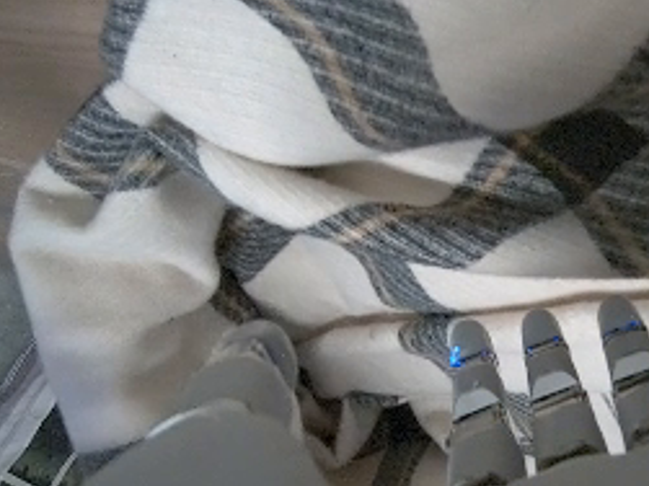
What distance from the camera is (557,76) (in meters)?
0.15

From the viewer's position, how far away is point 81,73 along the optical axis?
1.139 ft

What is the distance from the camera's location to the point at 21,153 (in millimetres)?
515

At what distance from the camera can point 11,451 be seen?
2.979ft

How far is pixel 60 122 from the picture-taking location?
1.386 ft

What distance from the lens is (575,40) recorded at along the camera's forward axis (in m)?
0.14

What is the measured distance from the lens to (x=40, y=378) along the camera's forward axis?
3.143 feet
